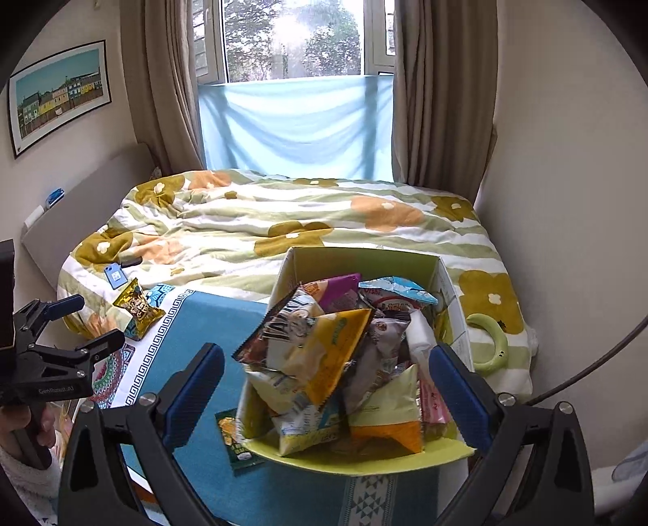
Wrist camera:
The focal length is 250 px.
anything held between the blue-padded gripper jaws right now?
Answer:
No, nothing gripped
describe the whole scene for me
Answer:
A bedroom with a bed under a floral cover, in front of a window with brown curtains. An open green box full of snack packets sits at the near end of the bed, with a few more packets lying outside it. Black gripper jaws with blue pads reach in from the bottom, and a second black gripper and a hand show at the left edge.
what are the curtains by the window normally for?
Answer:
They're drawn across the window to block light and give privacy.
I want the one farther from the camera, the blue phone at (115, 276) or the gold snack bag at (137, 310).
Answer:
blue phone
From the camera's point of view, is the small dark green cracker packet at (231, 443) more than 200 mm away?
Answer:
yes
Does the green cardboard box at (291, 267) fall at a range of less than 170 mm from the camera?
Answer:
no
